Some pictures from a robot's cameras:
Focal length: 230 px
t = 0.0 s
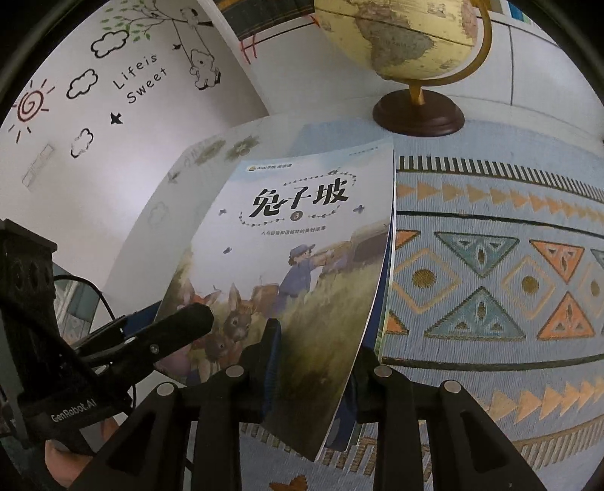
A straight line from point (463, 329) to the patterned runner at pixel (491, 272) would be 0.054 meters long.
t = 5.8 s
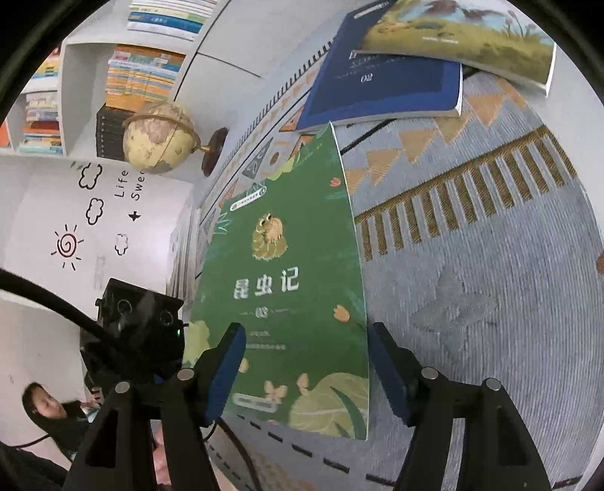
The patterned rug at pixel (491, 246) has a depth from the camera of 0.078 meters.
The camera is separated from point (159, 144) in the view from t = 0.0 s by 1.138 meters.
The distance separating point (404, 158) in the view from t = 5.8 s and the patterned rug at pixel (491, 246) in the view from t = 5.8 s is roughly 0.072 meters.
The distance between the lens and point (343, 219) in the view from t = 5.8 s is 0.151 meters.
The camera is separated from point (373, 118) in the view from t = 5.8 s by 0.136 meters.
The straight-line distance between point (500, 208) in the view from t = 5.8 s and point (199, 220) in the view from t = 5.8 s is 0.558 meters.
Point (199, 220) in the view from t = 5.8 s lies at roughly 0.507 meters from the camera.
